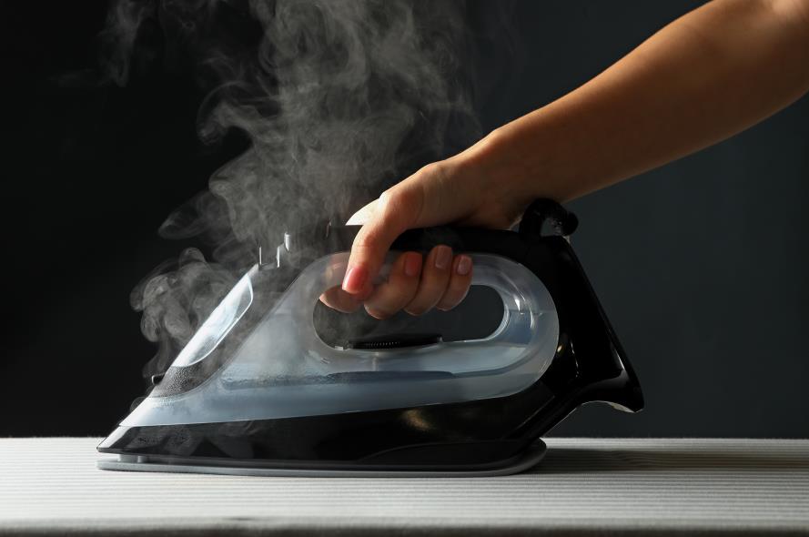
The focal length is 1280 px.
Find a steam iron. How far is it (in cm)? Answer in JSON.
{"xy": [386, 375], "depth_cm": 67.8}
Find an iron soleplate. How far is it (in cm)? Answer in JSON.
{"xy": [352, 473], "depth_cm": 64.8}
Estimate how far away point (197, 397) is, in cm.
65.8
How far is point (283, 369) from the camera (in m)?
0.670
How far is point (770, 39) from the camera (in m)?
0.716
